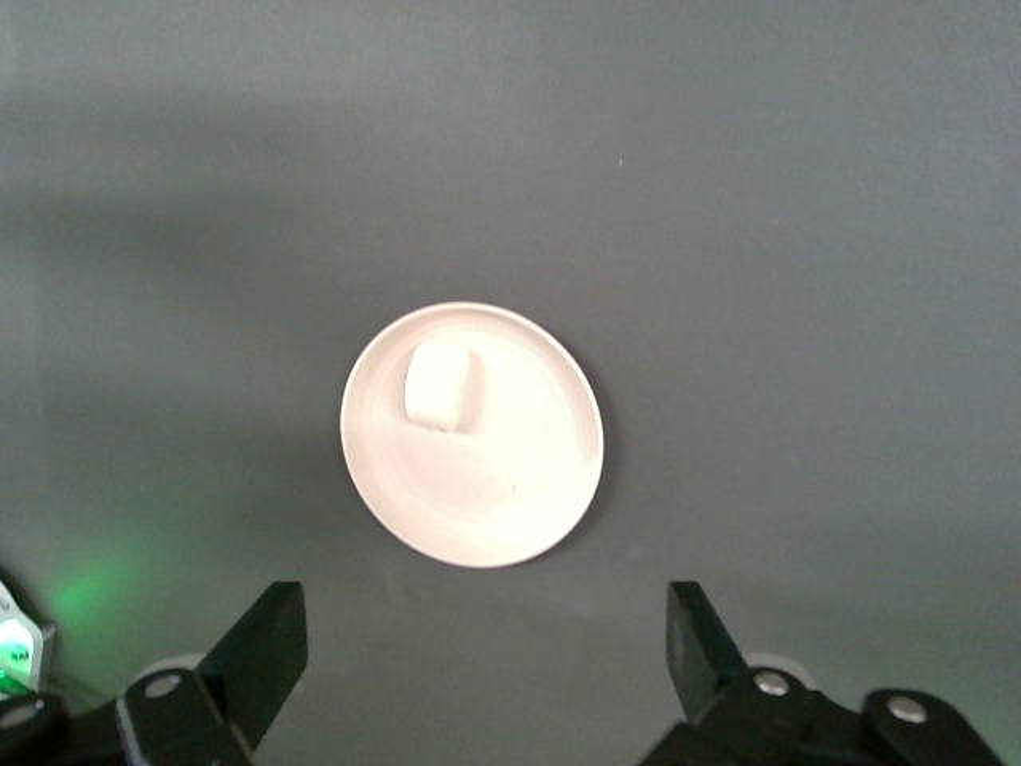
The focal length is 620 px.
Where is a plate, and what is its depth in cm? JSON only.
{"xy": [487, 490], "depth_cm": 47.0}
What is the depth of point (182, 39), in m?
0.45
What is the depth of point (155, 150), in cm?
47.4
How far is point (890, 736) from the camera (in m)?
0.09
